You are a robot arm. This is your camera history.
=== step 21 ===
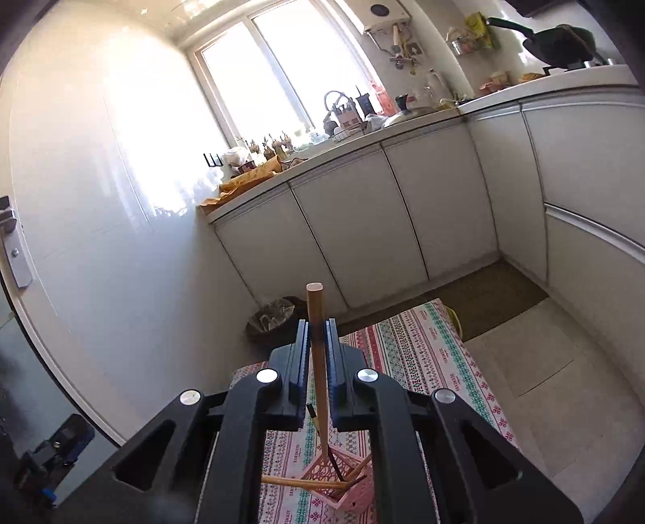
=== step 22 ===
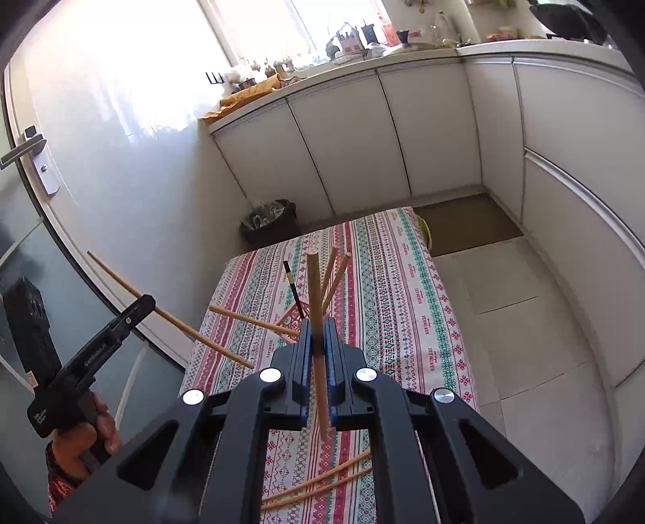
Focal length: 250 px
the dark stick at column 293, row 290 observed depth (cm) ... 42
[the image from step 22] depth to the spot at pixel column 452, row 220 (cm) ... 102
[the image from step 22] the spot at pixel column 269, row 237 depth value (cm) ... 103
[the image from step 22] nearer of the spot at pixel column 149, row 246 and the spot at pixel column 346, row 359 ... spot at pixel column 346, row 359
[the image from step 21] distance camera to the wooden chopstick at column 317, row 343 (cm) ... 12
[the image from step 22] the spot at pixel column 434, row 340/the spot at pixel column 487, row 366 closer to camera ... spot at pixel column 434, row 340
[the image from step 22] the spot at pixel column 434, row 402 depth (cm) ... 6
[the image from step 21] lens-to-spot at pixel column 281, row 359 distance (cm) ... 9
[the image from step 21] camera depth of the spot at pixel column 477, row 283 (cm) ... 97
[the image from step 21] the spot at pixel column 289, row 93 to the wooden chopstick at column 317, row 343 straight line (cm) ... 172
